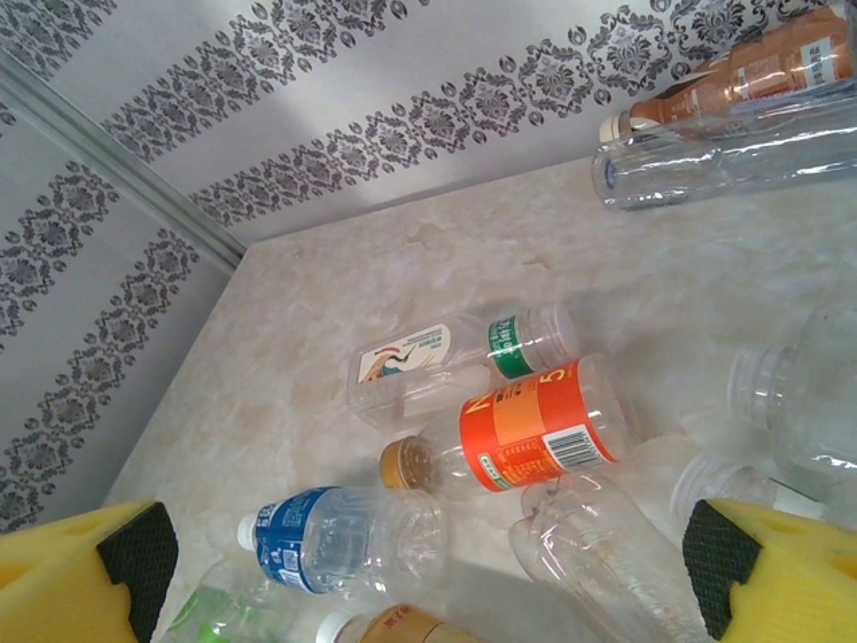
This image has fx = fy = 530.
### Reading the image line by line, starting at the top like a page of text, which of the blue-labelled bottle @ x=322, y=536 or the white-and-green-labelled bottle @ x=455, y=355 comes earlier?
the white-and-green-labelled bottle

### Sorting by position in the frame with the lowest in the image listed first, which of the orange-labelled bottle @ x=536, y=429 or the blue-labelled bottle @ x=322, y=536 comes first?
the blue-labelled bottle

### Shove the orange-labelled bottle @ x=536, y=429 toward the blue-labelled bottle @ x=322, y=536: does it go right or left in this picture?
left

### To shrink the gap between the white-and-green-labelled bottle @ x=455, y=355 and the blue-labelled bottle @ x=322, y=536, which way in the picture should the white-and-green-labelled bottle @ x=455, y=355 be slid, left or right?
left

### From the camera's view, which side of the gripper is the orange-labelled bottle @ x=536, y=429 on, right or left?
right

